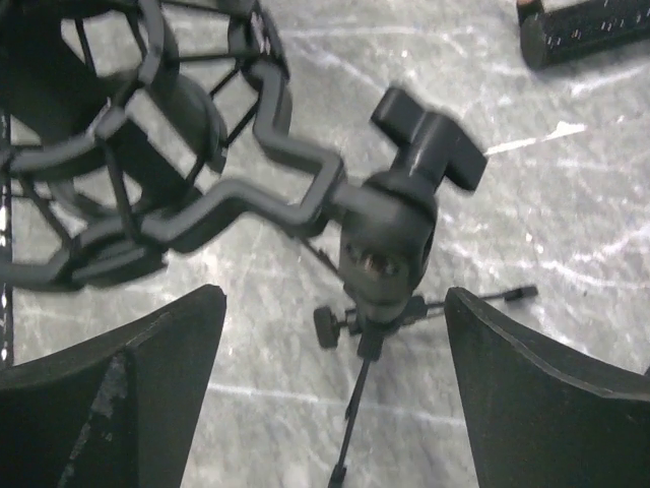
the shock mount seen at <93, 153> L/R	left
